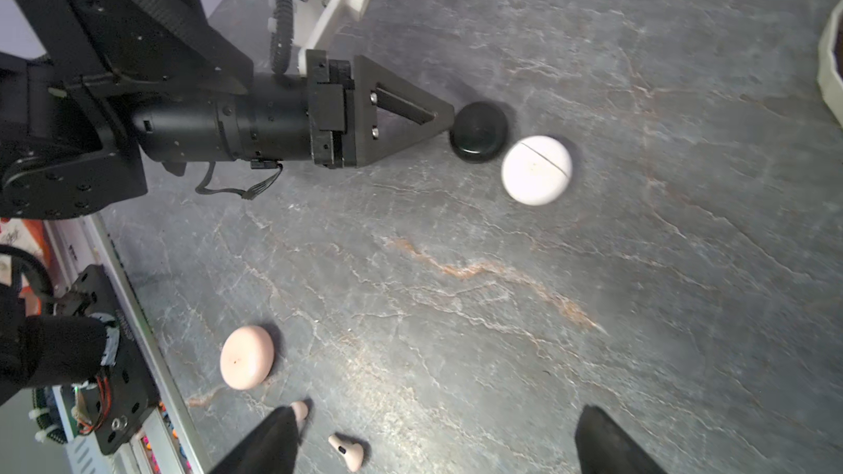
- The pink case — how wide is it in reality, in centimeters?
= 4.8
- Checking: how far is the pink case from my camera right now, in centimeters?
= 29.8
